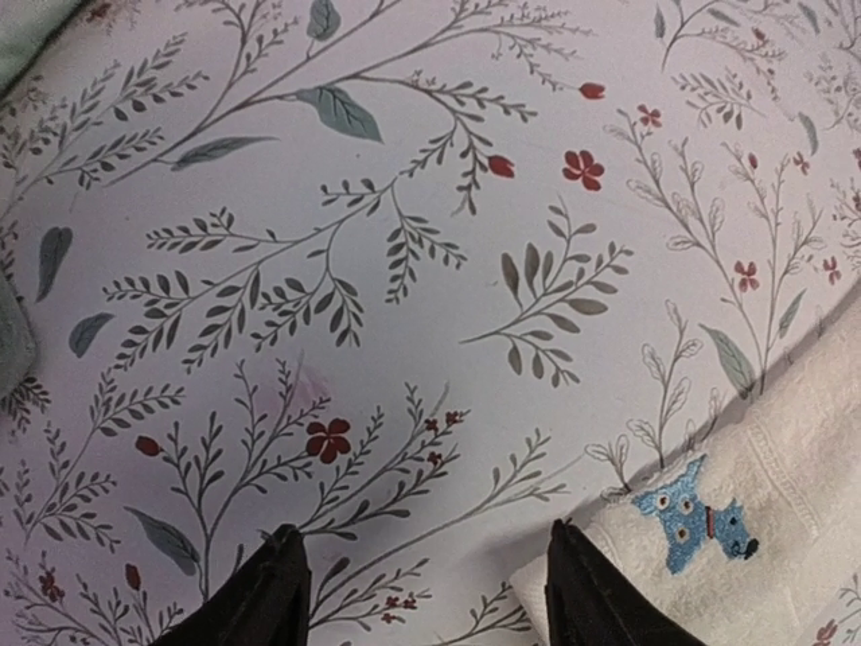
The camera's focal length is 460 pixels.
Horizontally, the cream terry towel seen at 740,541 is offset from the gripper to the right.
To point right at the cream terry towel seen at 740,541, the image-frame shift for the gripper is down.
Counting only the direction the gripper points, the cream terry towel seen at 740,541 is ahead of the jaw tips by 0.012 m.
